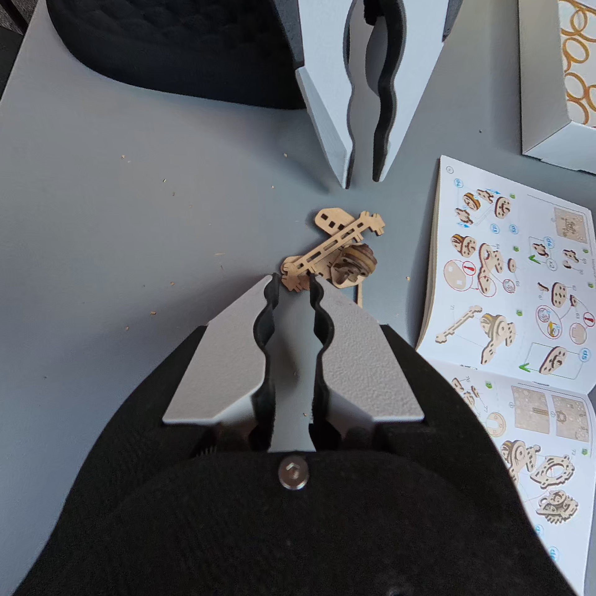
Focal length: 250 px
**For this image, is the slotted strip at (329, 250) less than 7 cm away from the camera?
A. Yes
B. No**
B

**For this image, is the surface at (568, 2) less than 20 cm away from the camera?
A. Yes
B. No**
B

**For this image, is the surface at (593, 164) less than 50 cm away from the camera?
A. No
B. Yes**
B

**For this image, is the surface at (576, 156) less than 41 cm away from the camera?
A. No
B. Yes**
B

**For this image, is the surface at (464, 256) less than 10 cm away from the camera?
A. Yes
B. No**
B

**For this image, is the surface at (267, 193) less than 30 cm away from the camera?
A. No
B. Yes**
B

